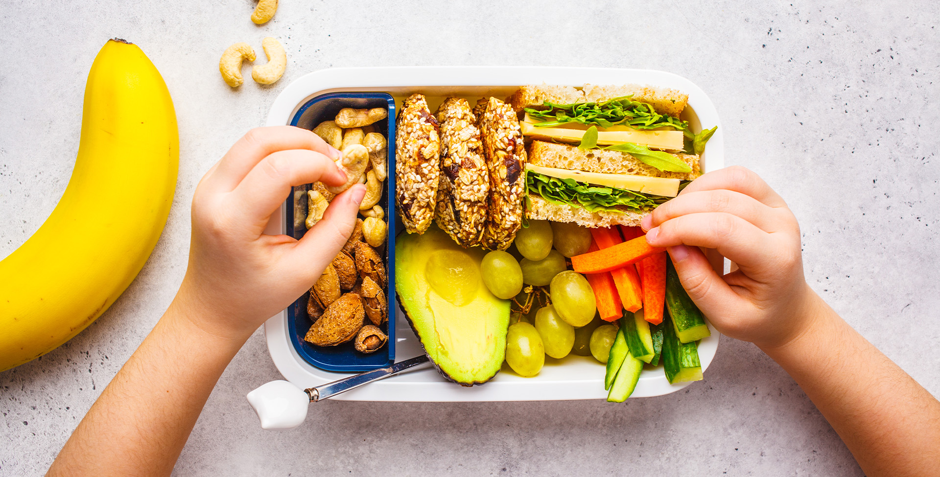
> Report the depth value at the blue food container near (387,203). Report lengths in m. Round it. Use a full sentence.
The range from the camera to the blue food container near (387,203) is 0.26 metres.
> which one is more distant the spot at pixel (45,136) or the bread slice near (599,94)
Use a full sentence.
Depth comparison of the spot at pixel (45,136) and the bread slice near (599,94): the farther is the spot at pixel (45,136).
> the sandwich near (605,150) vs the spot at pixel (666,46), which is further away
Use a full sentence.
Measured from the camera, the farther of the sandwich near (605,150) and the spot at pixel (666,46) is the spot at pixel (666,46).
> Give the depth of the metal spoon near (298,400) relative to the camera. Report lengths in m. Round it. Use a full sentence.
The camera is separated from the metal spoon near (298,400) by 0.24 metres.
> Estimate the camera's range to the spot at pixel (622,114). Report lengths in m. Round it. Use a full sentence.
From where the picture was taken, the spot at pixel (622,114) is about 0.27 metres away.
